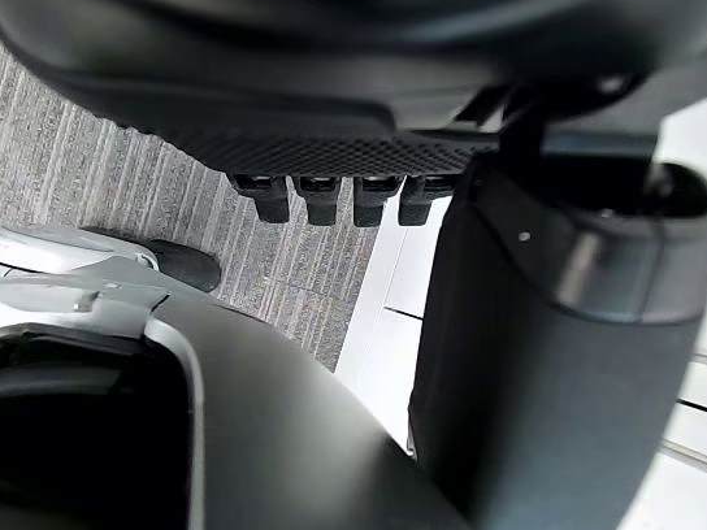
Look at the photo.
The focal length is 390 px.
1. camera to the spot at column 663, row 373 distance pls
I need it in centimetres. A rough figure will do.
4 cm
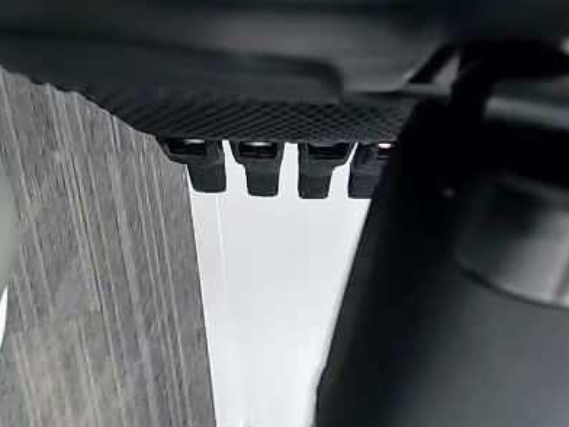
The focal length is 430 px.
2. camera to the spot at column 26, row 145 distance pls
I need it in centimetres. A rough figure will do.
54 cm
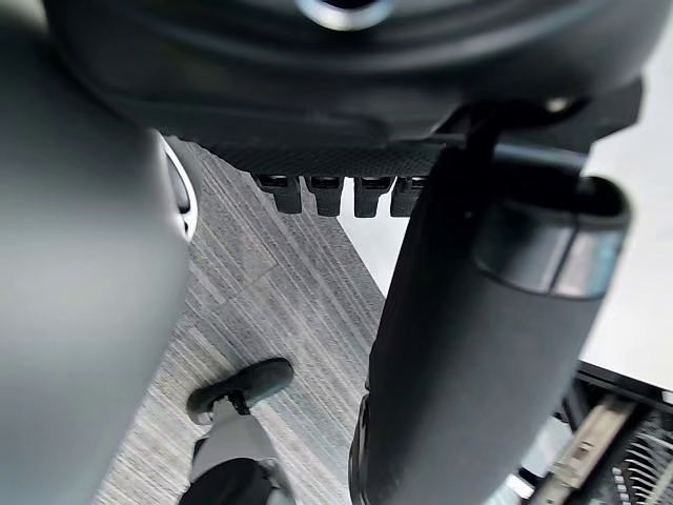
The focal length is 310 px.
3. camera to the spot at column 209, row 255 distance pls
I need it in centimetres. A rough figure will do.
53 cm
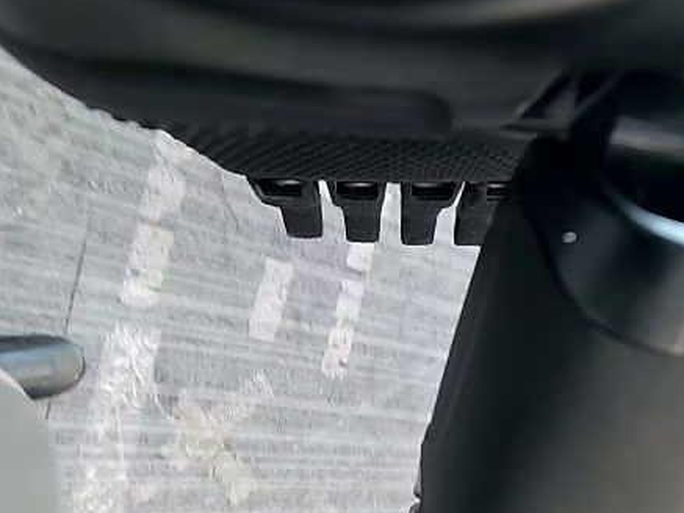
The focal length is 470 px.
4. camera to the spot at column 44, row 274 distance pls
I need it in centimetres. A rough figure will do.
52 cm
